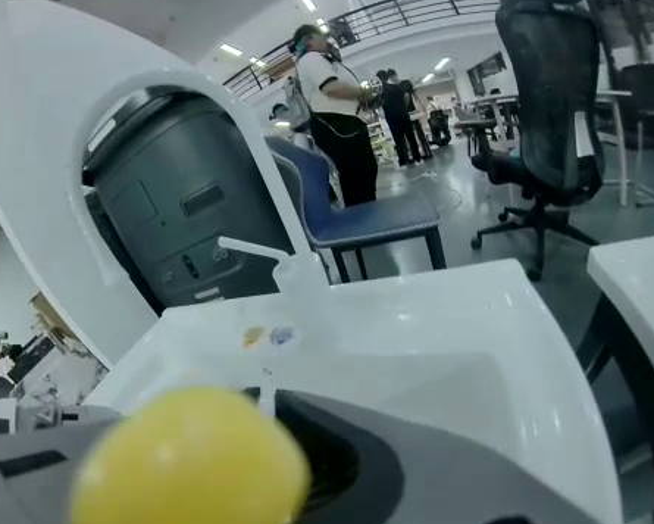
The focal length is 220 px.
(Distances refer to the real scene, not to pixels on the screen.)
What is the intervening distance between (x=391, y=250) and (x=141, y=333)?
1442 mm

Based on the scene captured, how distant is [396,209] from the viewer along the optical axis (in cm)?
76.7

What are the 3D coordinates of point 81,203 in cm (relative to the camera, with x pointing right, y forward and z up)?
(-23.8, 13.5, 6.7)

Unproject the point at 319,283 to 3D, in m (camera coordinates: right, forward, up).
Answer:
(-0.008, 0.237, -0.023)

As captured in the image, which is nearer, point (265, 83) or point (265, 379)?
point (265, 379)

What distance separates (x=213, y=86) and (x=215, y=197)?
1.405ft

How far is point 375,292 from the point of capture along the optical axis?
0.996 feet

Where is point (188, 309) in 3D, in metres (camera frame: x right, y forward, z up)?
(-0.312, 0.433, -0.108)

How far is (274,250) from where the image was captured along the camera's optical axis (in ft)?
0.761

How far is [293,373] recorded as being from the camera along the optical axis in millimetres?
283

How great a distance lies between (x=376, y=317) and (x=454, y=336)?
93 millimetres

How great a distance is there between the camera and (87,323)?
0.394m

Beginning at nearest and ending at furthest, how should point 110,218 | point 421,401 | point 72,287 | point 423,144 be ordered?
point 421,401 < point 72,287 < point 110,218 < point 423,144

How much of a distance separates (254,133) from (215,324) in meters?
0.350

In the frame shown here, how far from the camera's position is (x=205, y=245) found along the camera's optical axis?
564mm

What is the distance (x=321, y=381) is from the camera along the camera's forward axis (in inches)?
10.79

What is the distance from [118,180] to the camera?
459 mm

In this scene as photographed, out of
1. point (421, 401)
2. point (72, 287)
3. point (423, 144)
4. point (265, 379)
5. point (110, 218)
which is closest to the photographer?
point (421, 401)

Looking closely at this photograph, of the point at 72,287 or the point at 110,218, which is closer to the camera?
the point at 72,287

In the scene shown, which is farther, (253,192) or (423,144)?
(423,144)

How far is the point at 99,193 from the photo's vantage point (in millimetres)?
483

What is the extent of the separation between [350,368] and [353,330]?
1.85 inches

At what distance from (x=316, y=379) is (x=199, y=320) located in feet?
0.954
